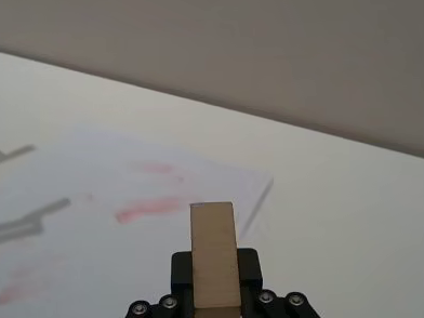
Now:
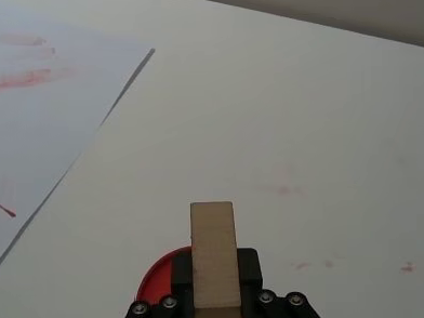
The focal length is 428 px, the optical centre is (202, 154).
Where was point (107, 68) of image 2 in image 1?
[233, 200]
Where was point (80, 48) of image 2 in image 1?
[207, 177]
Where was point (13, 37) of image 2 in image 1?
[147, 163]
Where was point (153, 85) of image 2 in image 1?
[277, 220]
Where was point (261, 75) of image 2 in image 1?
[383, 215]
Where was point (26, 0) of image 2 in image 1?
[158, 128]
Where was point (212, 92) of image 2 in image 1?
[335, 231]
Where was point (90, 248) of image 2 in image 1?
out of view
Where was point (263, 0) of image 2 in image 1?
[379, 138]
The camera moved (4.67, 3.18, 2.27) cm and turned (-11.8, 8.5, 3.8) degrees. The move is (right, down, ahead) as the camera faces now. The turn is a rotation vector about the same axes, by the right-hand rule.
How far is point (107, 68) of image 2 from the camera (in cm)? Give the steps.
In image 1: (233, 200)
Lens distortion: small
Corrected for the turn = (233, 200) rotated by (11.8, -8.5, -3.8) degrees = (169, 111)
Disparity in x = 169 - 107 = 62 px
Pixels from centre = 169 - 202 = -33 px
Depth = (focal length * move right - pixels from centre * move ahead) / disparity = (428 * 4.67 - (-33) * 2.27) / 62 = (1998.76 - (-74.91)) / 62 = 2073.67 / 62 = 33.4 cm
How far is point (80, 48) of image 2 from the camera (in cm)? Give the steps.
In image 1: (207, 177)
Lens distortion: small
Corrected for the turn = (207, 177) rotated by (11.8, -8.5, -3.8) degrees = (141, 90)
Disparity in x = 141 - 80 = 61 px
Pixels from centre = 141 - 202 = -61 px
Depth = (focal length * move right - pixels from centre * move ahead) / disparity = (428 * 4.67 - (-61) * 2.27) / 61 = (1998.76 - (-138.47)) / 61 = 2137.23 / 61 = 35.0 cm
